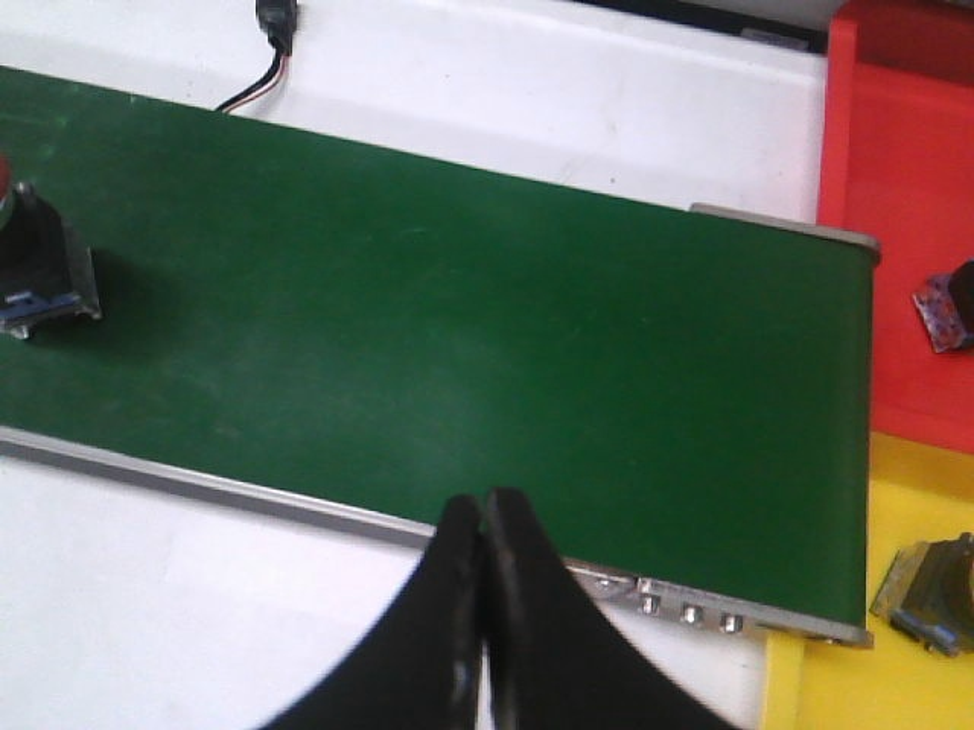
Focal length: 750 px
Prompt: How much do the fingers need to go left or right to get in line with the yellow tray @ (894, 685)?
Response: 16.2 centimetres to the right.

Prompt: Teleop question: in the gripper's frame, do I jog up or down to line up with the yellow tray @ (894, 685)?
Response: Down.

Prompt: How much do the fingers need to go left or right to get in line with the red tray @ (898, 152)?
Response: 21.8 centimetres to the right.

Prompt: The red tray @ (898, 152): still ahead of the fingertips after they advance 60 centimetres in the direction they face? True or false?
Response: False.

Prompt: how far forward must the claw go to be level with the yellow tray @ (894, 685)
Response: Roughly 14.1 centimetres.

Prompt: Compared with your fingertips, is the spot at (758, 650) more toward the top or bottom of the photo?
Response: Bottom.

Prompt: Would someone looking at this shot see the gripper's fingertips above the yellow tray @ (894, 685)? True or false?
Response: True.

